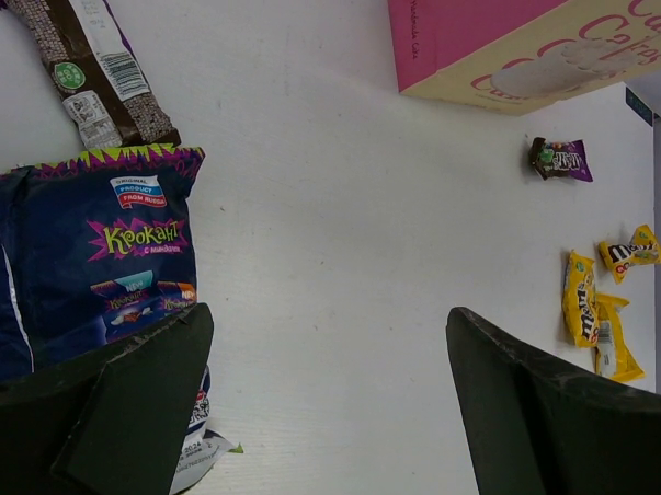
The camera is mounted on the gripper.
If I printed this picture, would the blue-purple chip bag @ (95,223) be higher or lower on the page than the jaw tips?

higher

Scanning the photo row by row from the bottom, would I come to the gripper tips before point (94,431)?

no

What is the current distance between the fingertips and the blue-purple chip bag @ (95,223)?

approx 150 mm

